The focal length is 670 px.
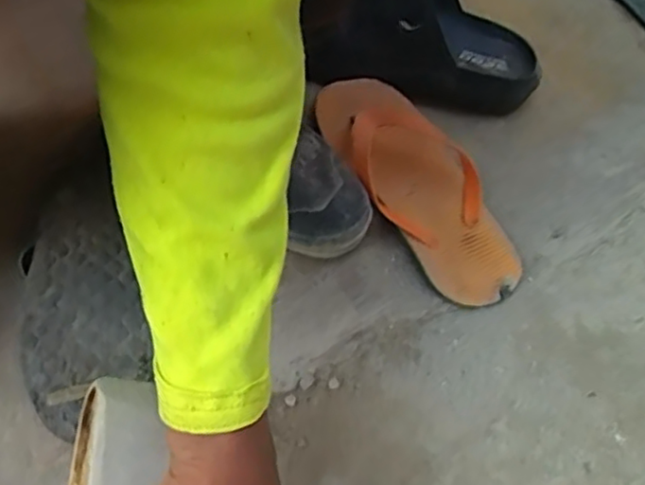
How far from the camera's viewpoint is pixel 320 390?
0.456 meters

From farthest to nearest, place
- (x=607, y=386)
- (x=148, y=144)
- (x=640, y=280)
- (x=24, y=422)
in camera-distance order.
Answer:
(x=640, y=280), (x=607, y=386), (x=24, y=422), (x=148, y=144)

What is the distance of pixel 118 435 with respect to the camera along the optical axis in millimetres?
311

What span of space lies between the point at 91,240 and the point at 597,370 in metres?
0.376

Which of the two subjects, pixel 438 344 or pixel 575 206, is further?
pixel 575 206

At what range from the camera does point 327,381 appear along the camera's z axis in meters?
0.461

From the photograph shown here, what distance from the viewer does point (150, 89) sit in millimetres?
259

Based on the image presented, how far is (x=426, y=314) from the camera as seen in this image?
50.1 centimetres

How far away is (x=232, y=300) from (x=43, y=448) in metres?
0.216

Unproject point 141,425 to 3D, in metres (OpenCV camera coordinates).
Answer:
(-0.086, 0.087, 0.317)

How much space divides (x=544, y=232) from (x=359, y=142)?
17.2 cm

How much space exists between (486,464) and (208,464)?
0.717ft

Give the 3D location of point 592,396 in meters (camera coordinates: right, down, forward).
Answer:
(0.188, 0.107, 0.463)

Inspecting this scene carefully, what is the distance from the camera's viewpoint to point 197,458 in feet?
0.927

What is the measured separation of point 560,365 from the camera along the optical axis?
0.479 meters

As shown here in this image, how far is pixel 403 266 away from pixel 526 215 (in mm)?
123

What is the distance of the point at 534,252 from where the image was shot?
0.552 meters

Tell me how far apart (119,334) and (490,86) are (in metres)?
0.380

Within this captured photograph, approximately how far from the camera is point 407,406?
45.2cm

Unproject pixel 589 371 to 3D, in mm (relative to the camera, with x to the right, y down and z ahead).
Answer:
(192, 93, 478)

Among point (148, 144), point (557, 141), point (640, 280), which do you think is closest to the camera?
point (148, 144)

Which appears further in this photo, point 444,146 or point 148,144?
point 444,146

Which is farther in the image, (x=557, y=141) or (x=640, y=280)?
(x=557, y=141)
